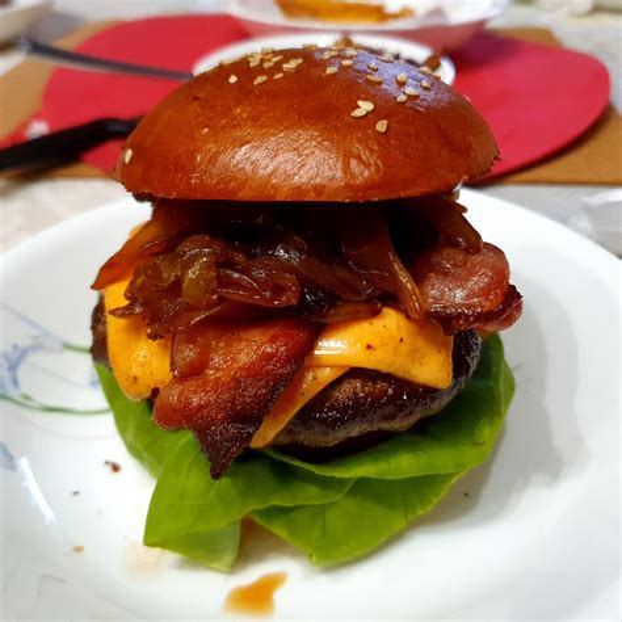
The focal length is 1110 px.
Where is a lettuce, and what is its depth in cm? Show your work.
Position in the image: (306, 484)
Edges: (152, 504), (491, 445)
Span in pixels = √((491 - 152)² + (504 - 445)²) = 344 px
Physical span ≈ 9.7 cm
Depth = focal length × physical span / span in pixels = 1110 × 9.7 / 344 = 31.3 cm
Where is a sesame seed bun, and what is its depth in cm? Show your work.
Position in the image: (309, 133)
Edges: (127, 141), (487, 127)
Span in pixels = √((487 - 127)² + (141 - 127)²) = 360 px
Physical span ≈ 9.4 cm
Depth = focal length × physical span / span in pixels = 1110 × 9.4 / 360 = 29.0 cm
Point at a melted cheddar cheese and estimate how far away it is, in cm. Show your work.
Position in the image: (316, 370)
Edges: (109, 357), (450, 357)
Span in pixels = 450 - 109 = 341 px
Physical span ≈ 9.1 cm
Depth = focal length × physical span / span in pixels = 1110 × 9.1 / 341 = 29.6 cm
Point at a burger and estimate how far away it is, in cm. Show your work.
Position in the image: (305, 302)
Edges: (281, 534), (336, 46)
Span in pixels = √((336 - 281)² + (534 - 46)²) = 491 px
Physical span ≈ 13.3 cm
Depth = focal length × physical span / span in pixels = 1110 × 13.3 / 491 = 30.1 cm
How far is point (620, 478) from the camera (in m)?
0.311
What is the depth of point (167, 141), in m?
0.299
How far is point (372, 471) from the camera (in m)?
0.307
